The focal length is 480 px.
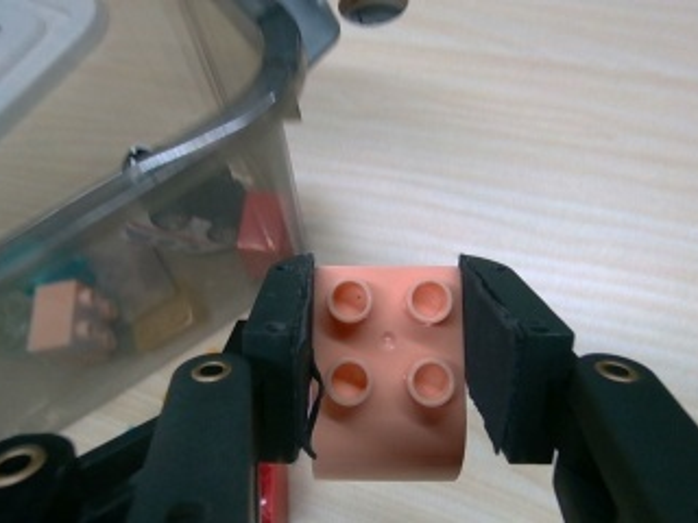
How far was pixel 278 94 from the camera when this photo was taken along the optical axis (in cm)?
12.6

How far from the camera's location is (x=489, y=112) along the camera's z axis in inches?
11.00

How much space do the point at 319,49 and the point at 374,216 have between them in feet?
0.361

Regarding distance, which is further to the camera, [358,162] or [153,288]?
[358,162]

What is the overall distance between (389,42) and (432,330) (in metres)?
0.271

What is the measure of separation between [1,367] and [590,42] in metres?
0.345

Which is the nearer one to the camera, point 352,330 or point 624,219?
point 352,330

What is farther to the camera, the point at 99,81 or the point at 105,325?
the point at 99,81

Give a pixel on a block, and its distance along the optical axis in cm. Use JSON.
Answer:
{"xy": [387, 378], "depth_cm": 9.3}

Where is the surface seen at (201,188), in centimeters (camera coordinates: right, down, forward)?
(-4.6, -2.3, 14.7)

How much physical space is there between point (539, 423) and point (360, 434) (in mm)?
33

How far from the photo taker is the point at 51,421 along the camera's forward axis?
0.209m

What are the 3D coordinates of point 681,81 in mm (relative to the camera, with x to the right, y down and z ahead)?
(193, -104, 274)

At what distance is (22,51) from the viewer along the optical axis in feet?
1.122

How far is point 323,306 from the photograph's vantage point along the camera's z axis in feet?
0.324

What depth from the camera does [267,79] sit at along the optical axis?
0.128 meters

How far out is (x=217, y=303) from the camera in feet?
0.698

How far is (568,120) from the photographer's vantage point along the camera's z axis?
270 millimetres
